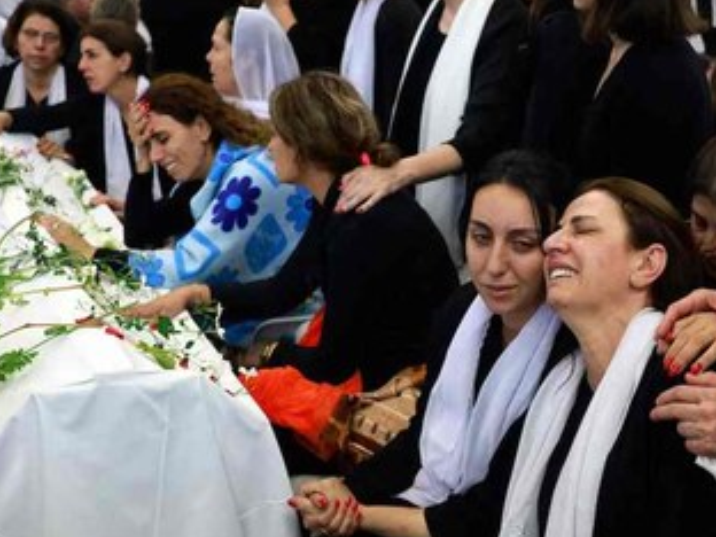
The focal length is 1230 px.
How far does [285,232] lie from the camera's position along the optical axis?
3.64m

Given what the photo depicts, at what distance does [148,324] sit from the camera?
2877mm

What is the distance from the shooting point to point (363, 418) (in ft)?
9.25

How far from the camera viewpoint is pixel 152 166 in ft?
14.1

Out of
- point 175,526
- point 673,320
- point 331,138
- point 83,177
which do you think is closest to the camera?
point 673,320

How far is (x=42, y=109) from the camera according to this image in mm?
4710

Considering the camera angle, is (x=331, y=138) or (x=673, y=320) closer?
(x=673, y=320)

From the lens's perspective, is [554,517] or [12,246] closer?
[554,517]

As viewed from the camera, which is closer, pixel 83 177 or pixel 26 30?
pixel 83 177

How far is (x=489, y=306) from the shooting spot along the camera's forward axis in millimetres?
2476

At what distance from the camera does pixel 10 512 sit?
96.4 inches

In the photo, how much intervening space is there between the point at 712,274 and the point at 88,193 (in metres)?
2.44

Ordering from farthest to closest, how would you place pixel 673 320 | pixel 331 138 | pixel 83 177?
pixel 83 177 > pixel 331 138 > pixel 673 320

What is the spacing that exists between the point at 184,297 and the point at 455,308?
0.86 m

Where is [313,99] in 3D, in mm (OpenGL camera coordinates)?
(-113, 434, -3193)

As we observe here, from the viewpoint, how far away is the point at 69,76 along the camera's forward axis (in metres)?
5.23

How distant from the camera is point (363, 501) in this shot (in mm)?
2668

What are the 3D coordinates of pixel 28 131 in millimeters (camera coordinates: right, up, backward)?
(-1205, 501, -4645)

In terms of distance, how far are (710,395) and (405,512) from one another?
3.13 ft

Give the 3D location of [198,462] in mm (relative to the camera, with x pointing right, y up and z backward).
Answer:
(-322, -395, -2527)

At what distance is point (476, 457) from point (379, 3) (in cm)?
208

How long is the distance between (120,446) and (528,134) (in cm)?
141

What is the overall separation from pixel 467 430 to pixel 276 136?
114 cm
